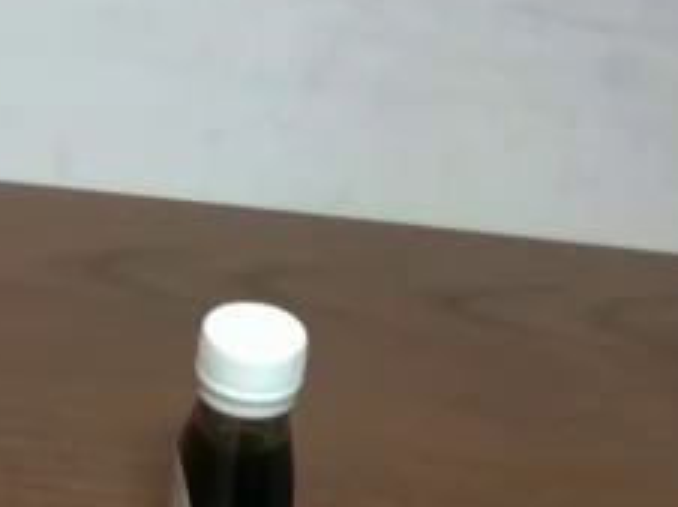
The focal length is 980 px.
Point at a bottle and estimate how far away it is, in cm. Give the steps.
Pixel: (232, 496)
Endpoints: (176, 476), (292, 492)
Span in pixels = √((292 - 176)² + (492 - 476)²) = 117 px
Actual span ≈ 3.4 cm
Depth = focal length × actual span / span in pixels = 980 × 3.4 / 117 = 28.5 cm
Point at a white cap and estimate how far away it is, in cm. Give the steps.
Pixel: (250, 355)
Endpoints: (252, 304), (252, 415)
Span in pixels = 415 - 304 = 111 px
Actual span ≈ 3.1 cm
Depth = focal length × actual span / span in pixels = 980 × 3.1 / 111 = 27.4 cm
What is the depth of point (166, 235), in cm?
57.2
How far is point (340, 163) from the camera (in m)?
0.611
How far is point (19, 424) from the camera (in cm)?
40.3
